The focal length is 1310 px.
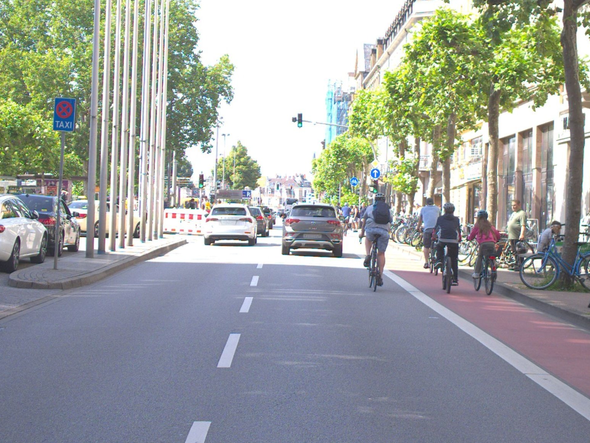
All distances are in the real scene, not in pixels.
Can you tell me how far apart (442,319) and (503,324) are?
0.84 m

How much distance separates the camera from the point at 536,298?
73.3 feet

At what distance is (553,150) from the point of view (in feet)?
164

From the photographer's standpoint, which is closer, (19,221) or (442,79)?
(19,221)

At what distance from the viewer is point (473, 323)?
17.9 m

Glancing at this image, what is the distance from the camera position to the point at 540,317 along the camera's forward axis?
20.0m

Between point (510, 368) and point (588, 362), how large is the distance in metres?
1.29

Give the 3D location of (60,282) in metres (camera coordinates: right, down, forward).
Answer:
(-4.00, 1.03, 22.41)

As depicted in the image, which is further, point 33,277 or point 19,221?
point 19,221

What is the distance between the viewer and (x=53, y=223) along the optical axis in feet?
99.4

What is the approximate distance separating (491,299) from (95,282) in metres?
7.09

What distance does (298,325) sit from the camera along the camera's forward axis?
659 inches

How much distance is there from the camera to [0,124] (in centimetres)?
5292

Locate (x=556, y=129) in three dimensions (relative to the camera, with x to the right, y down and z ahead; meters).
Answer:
(9.95, -3.48, 49.87)

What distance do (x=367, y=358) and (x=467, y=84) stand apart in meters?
23.0

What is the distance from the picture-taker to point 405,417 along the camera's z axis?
9.62 m

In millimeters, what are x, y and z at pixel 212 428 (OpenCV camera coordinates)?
(-565, 1399, 8953)

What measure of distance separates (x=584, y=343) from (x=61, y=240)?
17006 mm

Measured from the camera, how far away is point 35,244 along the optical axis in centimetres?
2603

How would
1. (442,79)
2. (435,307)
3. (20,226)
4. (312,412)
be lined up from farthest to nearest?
(442,79)
(20,226)
(435,307)
(312,412)

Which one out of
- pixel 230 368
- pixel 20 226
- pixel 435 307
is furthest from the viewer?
pixel 20 226

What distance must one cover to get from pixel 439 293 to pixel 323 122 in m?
53.0

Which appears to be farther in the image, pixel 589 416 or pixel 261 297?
pixel 261 297
